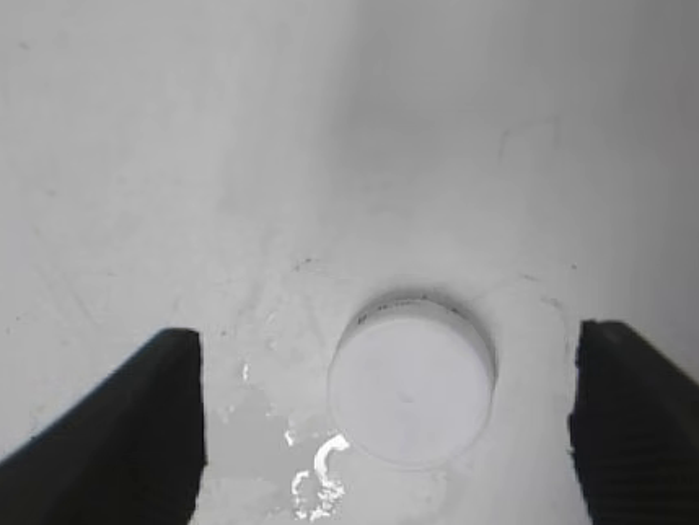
Could you tell me the width of the cap? A rough figure will do.
Answer: 4 centimetres
Estimate the distance from the camera to the cap. A rough figure will do.
Answer: 18 centimetres
